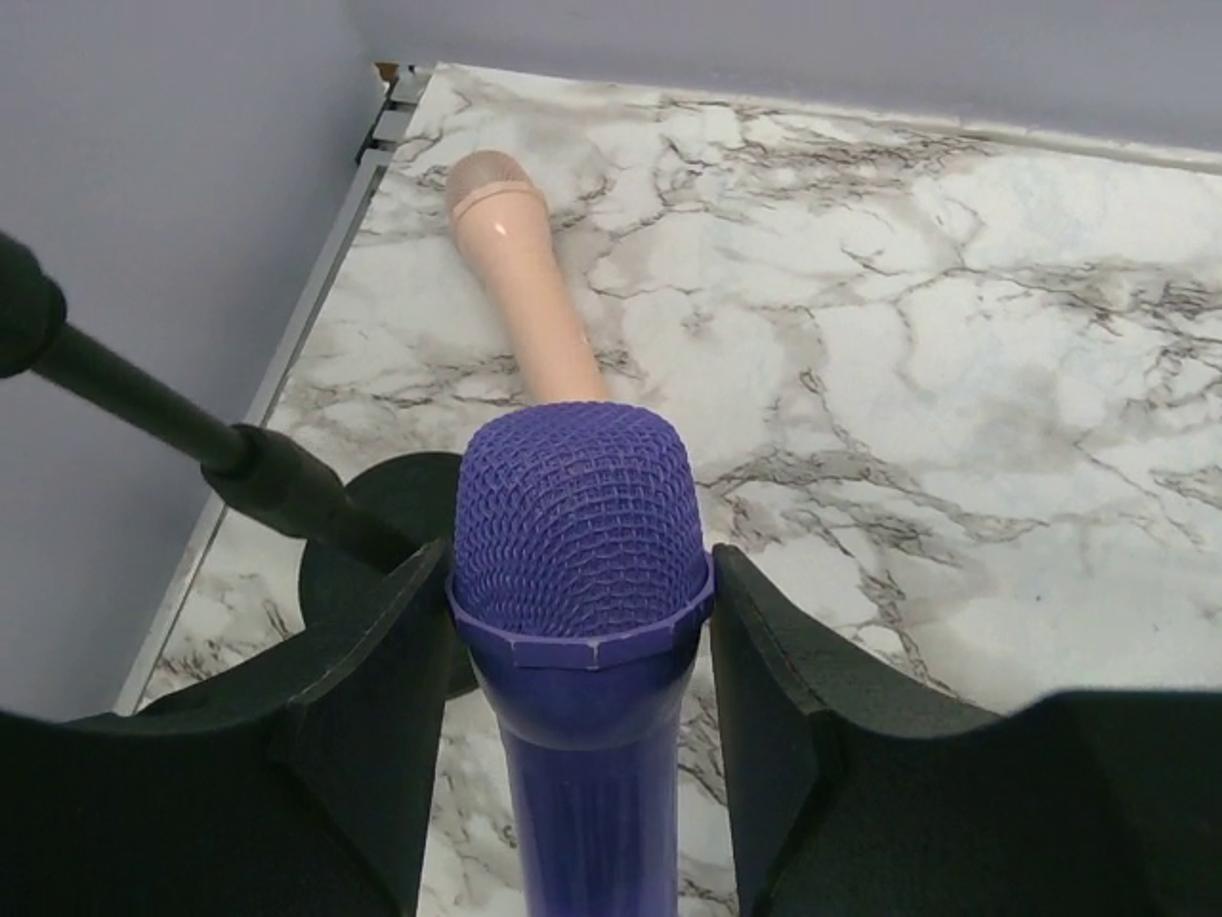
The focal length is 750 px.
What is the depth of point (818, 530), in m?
0.322
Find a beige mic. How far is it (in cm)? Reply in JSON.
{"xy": [493, 201], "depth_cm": 34.3}
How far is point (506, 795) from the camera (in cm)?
29.8
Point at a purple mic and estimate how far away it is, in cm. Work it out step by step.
Location: (583, 568)
Opposite edges: (474, 660), (694, 660)
Span in pixels = 694 - 474 = 220 px
Actual span: about 3.8 cm
Depth = focal length * actual span / span in pixels = 750 * 3.8 / 220 = 13.0 cm
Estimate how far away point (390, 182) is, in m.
0.412
